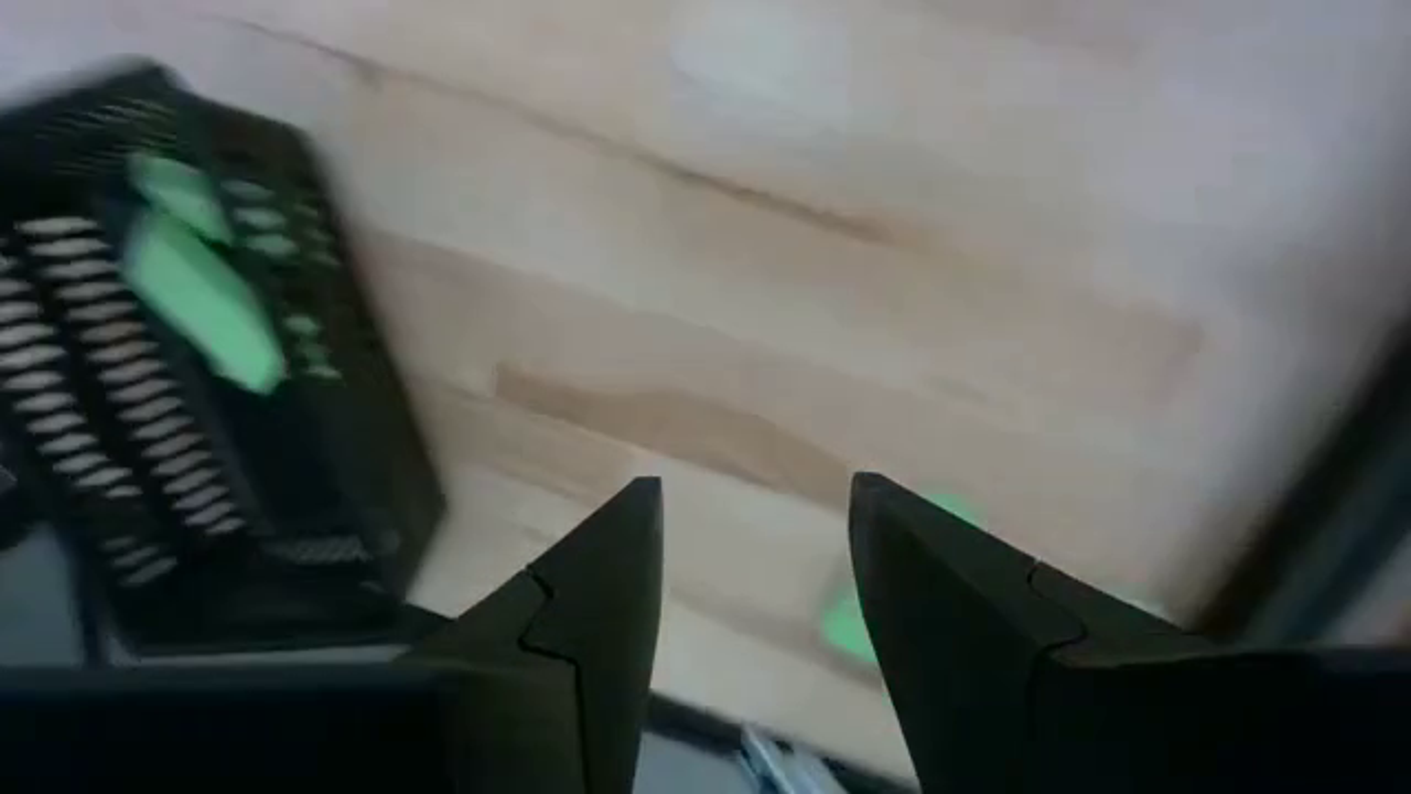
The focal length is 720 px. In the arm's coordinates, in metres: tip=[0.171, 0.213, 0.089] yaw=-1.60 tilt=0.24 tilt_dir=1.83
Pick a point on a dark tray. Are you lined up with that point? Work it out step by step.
Dark tray: at (199, 378)
Where the gripper would land: (823, 317)
Gap right in the image ≈ -0.210 m
Gap up in the image ≈ -0.036 m
Image right, in the arm's axes = (cos(yaw), sin(yaw)) = (cos(-1.60), sin(-1.60)) = (-0.029, -1.000)
Image up, in the arm's axes = (-sin(yaw), cos(yaw)) = (1.000, -0.029)
Move = gap right × image right + gap up × image up = -0.210 × (-0.029, -1.000) + (-0.036) × (1.000, -0.029) = (-0.030, 0.211) m
New position = tip + move = (0.171, 0.213) + (-0.030, 0.211) = (0.141, 0.424) m
Distance to move = √((-0.030)² + 0.211²) = 0.213 m
Lined up (within 0.02 m)? 0.213 ≥ 0.02, so no
